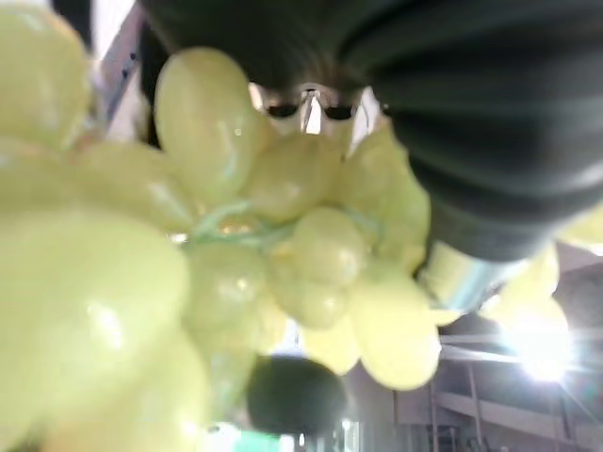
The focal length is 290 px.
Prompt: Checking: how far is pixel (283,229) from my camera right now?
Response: 3.3 inches

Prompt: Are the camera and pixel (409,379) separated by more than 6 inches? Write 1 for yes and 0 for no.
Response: 0

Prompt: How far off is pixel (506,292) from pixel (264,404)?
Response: 3.4 inches

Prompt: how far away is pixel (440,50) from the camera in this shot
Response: 1.6 inches

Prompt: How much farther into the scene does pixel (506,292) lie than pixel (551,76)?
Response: 2.6 inches

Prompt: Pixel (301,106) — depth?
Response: 3.7 inches

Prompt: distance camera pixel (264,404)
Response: 2.9 inches

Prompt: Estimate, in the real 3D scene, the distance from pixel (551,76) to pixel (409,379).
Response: 3.3 inches

